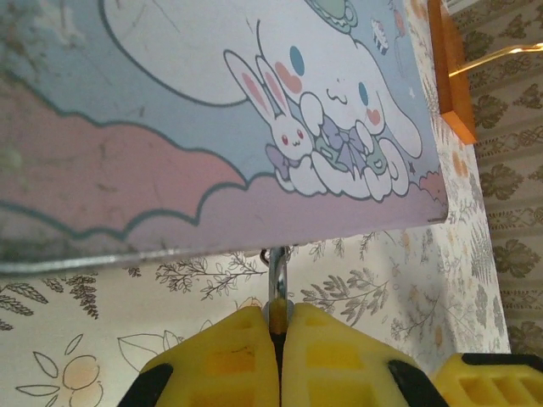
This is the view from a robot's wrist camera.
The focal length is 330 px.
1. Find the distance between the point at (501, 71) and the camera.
0.628 m
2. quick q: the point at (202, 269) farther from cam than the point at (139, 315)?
yes
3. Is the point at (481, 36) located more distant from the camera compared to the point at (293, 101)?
yes
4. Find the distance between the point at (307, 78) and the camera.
0.081 m
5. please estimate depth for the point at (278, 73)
0.073 m
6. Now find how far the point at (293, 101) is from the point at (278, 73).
0.007 m
